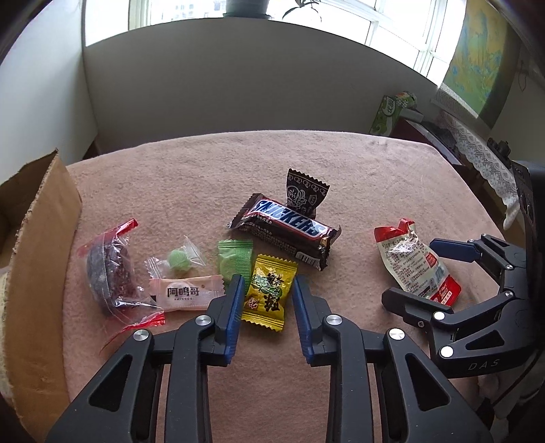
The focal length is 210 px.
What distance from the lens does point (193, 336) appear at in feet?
0.221

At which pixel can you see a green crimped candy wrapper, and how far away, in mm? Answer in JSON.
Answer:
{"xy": [235, 260], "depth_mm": 136}

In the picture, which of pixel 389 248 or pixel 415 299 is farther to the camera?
pixel 389 248

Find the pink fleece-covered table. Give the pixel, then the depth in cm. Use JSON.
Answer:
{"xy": [211, 177], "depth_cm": 18.5}

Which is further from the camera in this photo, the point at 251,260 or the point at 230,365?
the point at 251,260

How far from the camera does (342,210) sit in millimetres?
183

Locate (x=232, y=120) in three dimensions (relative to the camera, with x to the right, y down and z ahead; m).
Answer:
(-0.123, -0.361, 0.638)

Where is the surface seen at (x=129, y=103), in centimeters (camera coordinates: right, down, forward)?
(-42.6, -37.9, 45.4)

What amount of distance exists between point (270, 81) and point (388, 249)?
25.22 inches

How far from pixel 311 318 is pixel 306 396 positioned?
0.058 metres

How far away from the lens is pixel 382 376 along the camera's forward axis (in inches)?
2.17

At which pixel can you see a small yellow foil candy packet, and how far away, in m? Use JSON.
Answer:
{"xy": [267, 295], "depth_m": 0.118}

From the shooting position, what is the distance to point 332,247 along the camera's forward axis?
0.157 meters

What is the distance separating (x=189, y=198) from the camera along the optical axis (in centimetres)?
16.7

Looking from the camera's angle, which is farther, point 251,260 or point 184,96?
point 184,96

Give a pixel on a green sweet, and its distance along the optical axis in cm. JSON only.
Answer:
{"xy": [179, 260], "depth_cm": 12.2}

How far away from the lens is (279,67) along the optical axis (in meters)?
0.525

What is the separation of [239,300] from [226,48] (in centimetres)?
65.2

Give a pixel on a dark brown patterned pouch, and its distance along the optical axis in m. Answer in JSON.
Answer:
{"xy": [305, 195], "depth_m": 0.139}

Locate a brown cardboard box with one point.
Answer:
[41,259]

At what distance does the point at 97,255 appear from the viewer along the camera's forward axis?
0.306 feet

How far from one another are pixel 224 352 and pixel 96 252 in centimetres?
9.7

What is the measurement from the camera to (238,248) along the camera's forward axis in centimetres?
14.3
